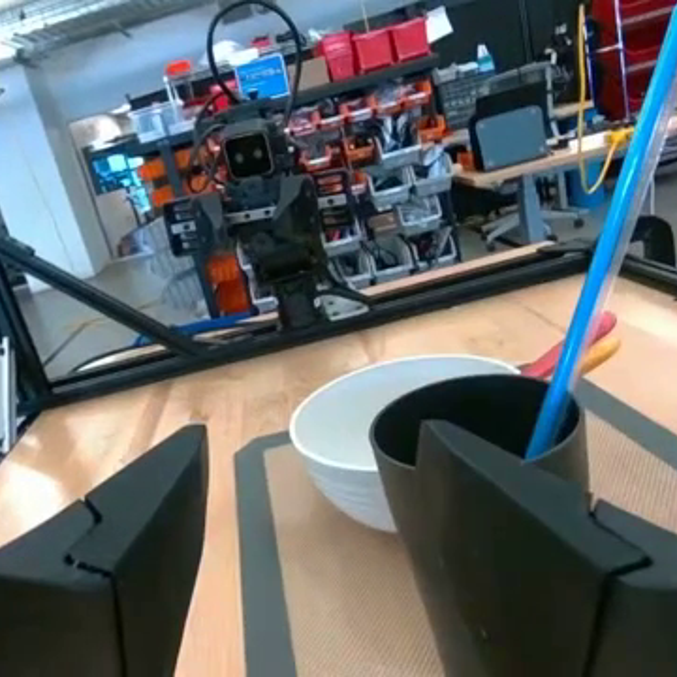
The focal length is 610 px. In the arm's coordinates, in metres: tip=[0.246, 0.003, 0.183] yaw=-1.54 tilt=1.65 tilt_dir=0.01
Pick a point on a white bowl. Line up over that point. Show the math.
White bowl: pixel (339, 410)
Spot straight below the gripper: below the picture
Error right in the picture ≈ 0.016 m
Error up in the picture ≈ 0.307 m
Picture right, in the arm's axes = (cos(yaw), sin(yaw)) = (cos(-1.54), sin(-1.54)) = (0.031, -1.000)
Picture up, in the arm's axes = (-sin(yaw), cos(yaw)) = (1.000, 0.031)
Move = error right × picture right + error up × picture up = 0.016 × (0.031, -1.000) + 0.307 × (1.000, 0.031) = (0.307, -0.006) m
Target = tip + move = (0.246, 0.003) + (0.307, -0.006) = (0.553, -0.003) m
Length of the move = √(0.307² + (-0.006)²) = 0.307 m
Lined up before moving (within 0.02 m)? 0.307 ≥ 0.02, so no
